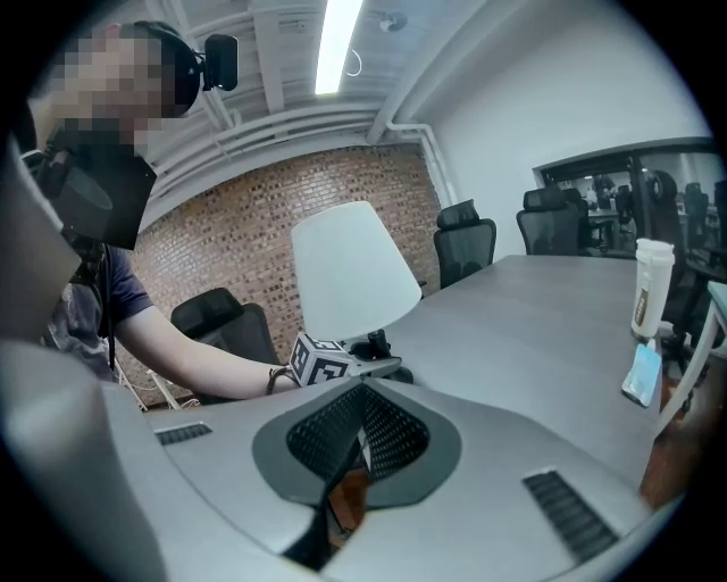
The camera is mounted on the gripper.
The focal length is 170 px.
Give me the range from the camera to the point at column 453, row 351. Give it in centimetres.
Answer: about 37.7 cm
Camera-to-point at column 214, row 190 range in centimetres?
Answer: about 141.3 cm
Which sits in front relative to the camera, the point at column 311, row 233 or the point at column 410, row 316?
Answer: the point at column 311, row 233
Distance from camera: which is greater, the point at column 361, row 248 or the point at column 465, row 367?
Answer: the point at column 465, row 367
